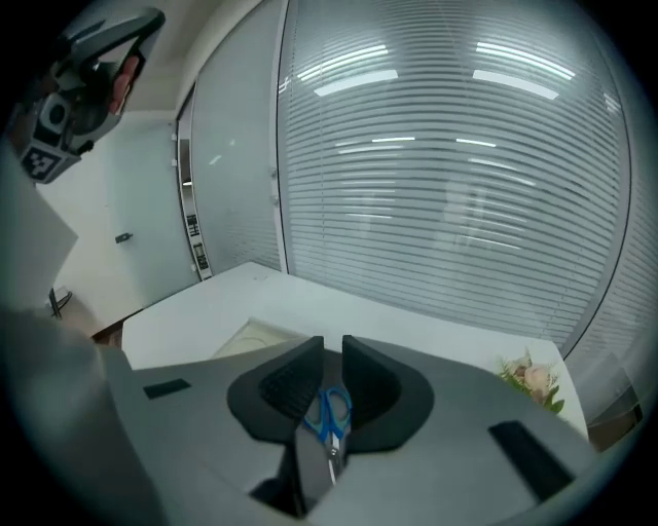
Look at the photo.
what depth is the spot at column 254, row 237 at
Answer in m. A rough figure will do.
About 0.69 metres.

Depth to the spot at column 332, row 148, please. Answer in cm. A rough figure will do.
38 centimetres or so.

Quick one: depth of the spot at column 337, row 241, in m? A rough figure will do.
About 0.50 metres from the camera.

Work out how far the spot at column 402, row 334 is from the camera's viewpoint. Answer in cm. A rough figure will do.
Depth: 34 centimetres.

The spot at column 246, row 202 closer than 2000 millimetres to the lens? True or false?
True

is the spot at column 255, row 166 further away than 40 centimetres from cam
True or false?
True

